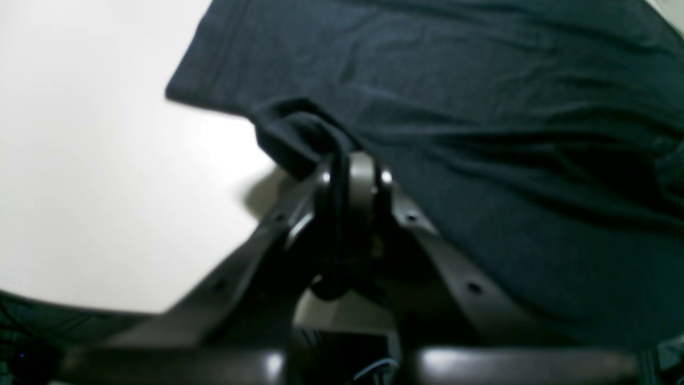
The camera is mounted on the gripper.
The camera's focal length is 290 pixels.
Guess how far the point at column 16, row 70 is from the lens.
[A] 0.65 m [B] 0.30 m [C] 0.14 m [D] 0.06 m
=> [C]
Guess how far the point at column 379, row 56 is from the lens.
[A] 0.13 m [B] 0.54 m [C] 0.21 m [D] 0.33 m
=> [C]
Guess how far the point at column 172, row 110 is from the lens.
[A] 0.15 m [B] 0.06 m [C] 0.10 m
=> [A]
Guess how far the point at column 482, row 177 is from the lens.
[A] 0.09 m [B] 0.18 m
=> [B]
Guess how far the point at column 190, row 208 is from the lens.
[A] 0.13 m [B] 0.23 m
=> [A]
